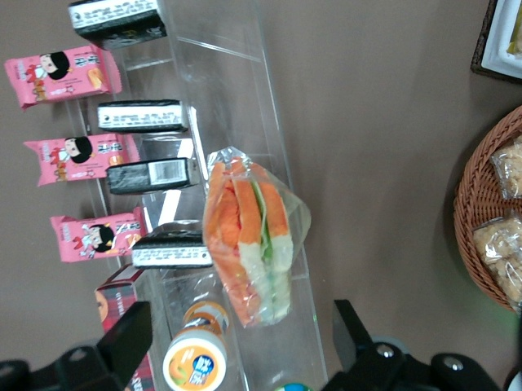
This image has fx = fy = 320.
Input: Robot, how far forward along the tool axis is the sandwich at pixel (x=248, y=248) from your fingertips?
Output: 2.6 cm.
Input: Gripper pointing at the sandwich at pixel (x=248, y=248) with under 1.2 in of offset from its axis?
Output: Yes.
